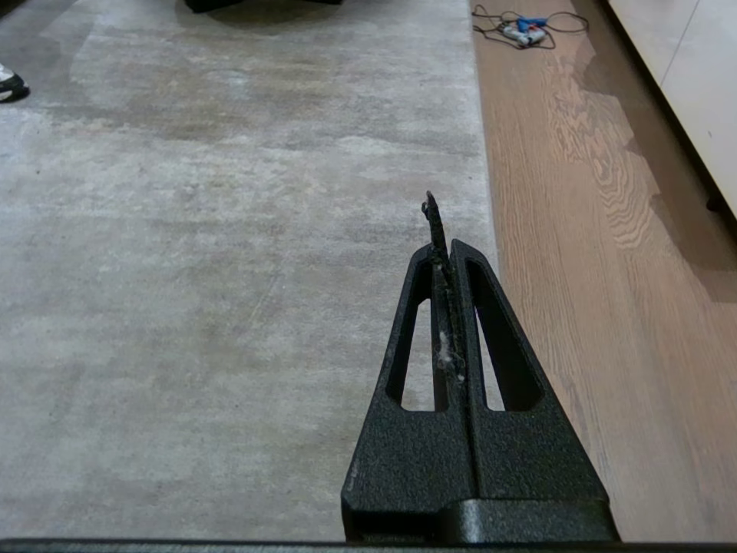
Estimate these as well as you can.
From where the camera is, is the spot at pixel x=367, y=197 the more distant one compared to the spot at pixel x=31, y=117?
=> no
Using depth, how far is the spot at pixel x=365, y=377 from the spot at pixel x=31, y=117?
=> around 1.184 m
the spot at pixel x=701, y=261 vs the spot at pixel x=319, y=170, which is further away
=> the spot at pixel x=319, y=170
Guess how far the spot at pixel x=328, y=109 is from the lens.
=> around 1.389 m
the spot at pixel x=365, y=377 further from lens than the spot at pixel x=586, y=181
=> no
